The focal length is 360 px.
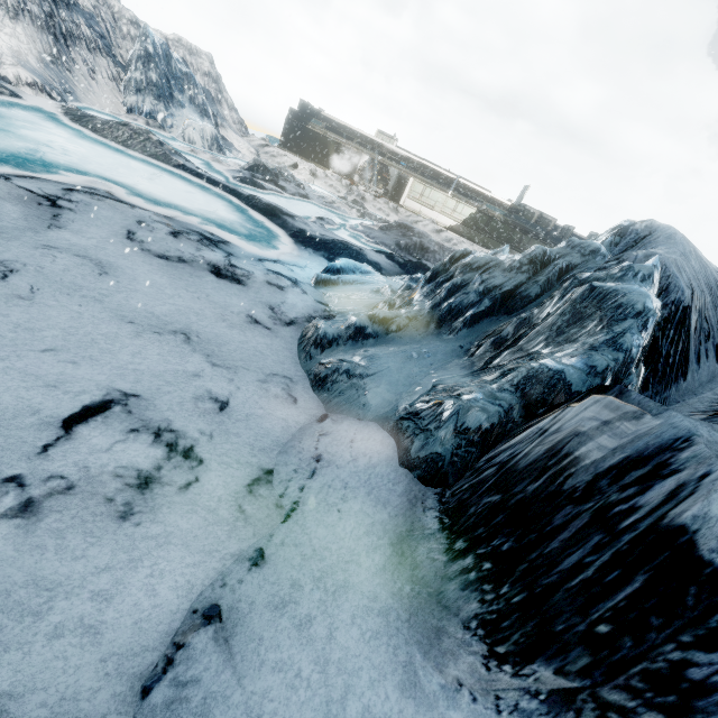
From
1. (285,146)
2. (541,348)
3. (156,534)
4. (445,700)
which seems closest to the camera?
(445,700)

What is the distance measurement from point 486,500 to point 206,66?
3996cm

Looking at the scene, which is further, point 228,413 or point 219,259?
point 219,259

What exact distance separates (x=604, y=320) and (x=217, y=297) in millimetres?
7391

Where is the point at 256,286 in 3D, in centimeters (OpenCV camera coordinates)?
(-264, -186, 922)

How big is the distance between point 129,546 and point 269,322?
5.45 meters

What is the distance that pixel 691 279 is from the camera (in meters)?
6.19

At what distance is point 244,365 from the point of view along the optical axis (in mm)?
6605

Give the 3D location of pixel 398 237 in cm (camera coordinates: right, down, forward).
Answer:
(252, -771, 2275)

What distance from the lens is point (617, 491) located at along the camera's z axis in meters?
2.86

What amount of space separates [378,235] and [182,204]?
11944 millimetres

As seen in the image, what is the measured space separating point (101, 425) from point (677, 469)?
5.64 m

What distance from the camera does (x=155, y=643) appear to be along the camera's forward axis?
9.63ft

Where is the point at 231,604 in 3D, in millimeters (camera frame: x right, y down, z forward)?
(-1167, 2246, 3289)

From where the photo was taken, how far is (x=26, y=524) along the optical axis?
3164mm

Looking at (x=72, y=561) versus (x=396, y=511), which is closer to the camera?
(x=72, y=561)

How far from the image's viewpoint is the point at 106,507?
11.7ft

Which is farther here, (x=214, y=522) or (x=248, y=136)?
(x=248, y=136)

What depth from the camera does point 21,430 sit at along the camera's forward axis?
389cm

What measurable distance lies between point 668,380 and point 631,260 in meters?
2.07

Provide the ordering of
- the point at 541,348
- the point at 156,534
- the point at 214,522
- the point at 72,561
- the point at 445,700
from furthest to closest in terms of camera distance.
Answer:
the point at 541,348
the point at 214,522
the point at 156,534
the point at 72,561
the point at 445,700

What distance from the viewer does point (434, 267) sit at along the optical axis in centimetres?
809

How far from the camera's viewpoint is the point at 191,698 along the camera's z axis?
2641mm
